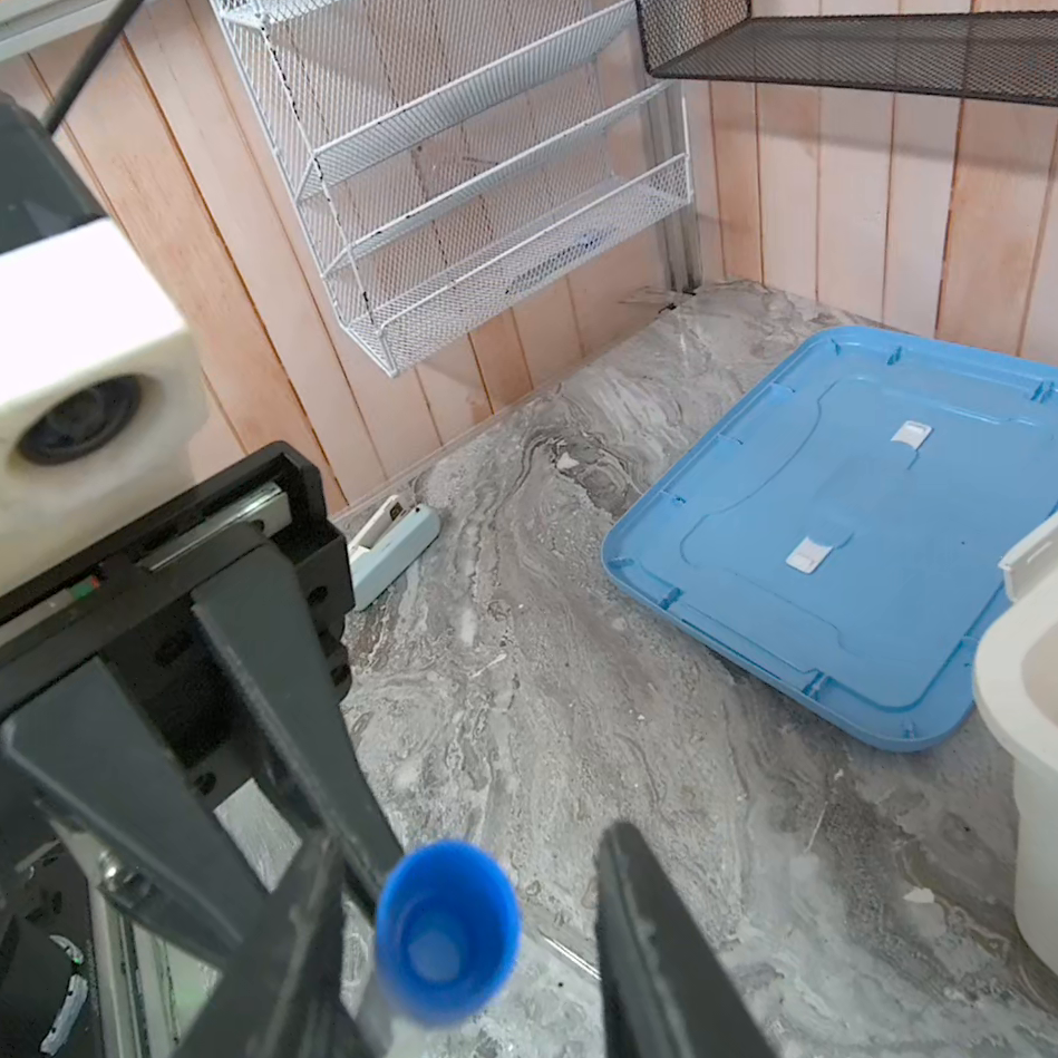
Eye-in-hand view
**Grasp planning: width of the blue cap at x=445, y=931?
[a] 1.9 in [b] 0.6 in [c] 3.3 in [d] 1.1 in**
[b] 0.6 in

